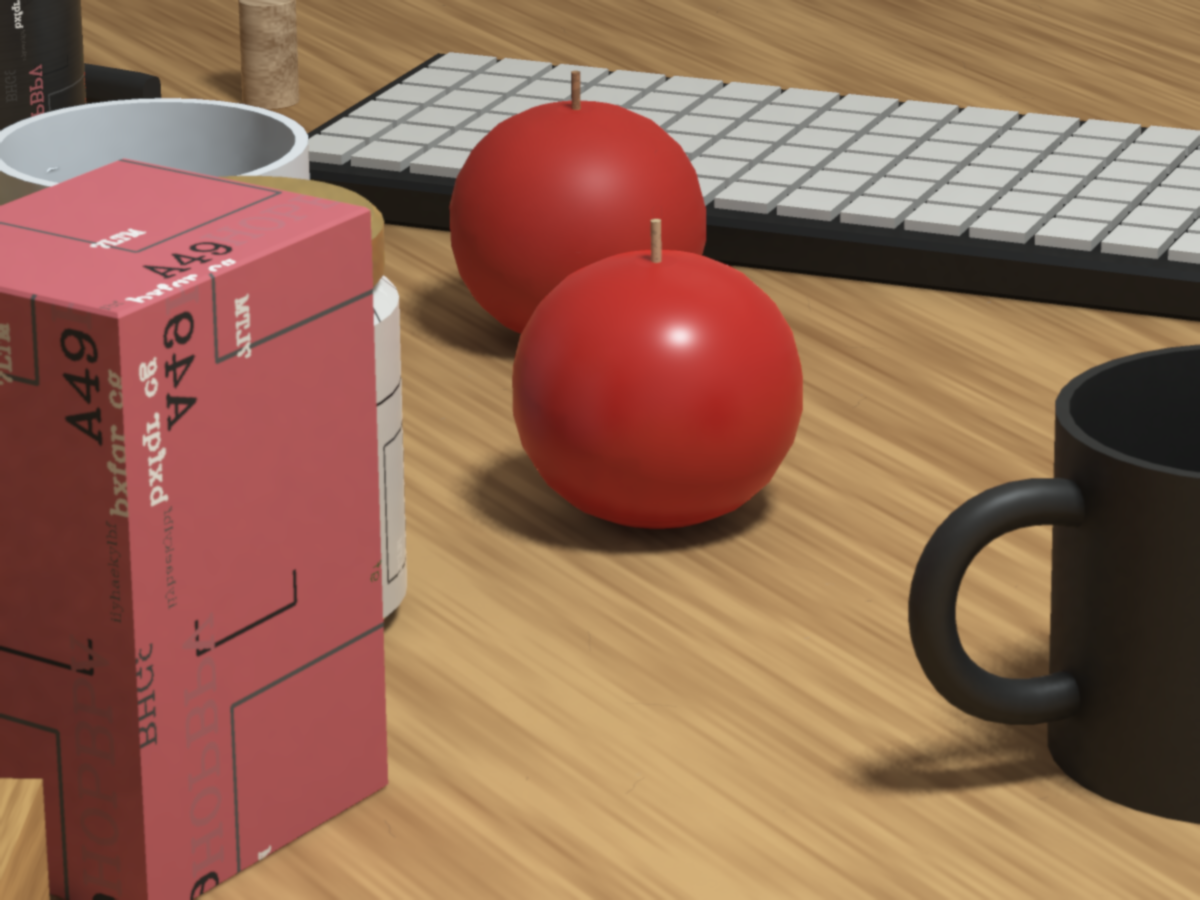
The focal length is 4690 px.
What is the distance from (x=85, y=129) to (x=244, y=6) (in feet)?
1.016

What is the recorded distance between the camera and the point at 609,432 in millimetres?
1102

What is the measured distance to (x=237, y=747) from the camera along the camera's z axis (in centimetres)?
95.0

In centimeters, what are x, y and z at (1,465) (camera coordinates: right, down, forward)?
(-11.7, 0.3, 92.1)

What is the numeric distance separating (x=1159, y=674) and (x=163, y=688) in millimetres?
206

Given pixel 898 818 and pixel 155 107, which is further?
pixel 155 107

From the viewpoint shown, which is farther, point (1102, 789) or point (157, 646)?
point (1102, 789)

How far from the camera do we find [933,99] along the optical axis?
1.477 m

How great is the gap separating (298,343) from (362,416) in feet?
0.098

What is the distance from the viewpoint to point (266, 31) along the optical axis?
1.466 metres

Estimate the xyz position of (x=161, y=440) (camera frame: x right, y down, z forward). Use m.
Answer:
(-0.085, -0.002, 0.910)

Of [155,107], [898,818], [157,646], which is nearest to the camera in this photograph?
[157,646]

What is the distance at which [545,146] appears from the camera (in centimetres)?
123.3

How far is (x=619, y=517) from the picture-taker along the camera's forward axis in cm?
112.1

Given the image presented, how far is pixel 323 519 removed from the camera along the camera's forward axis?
96.0 cm

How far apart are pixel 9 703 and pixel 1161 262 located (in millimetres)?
445

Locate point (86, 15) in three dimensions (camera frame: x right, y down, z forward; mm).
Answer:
(-173, -146, 1582)

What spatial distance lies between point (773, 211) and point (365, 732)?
37.4cm

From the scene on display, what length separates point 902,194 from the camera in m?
1.328

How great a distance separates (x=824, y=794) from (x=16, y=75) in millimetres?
466

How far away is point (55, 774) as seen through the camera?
93.9 cm

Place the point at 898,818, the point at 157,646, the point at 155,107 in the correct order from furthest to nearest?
the point at 155,107, the point at 898,818, the point at 157,646
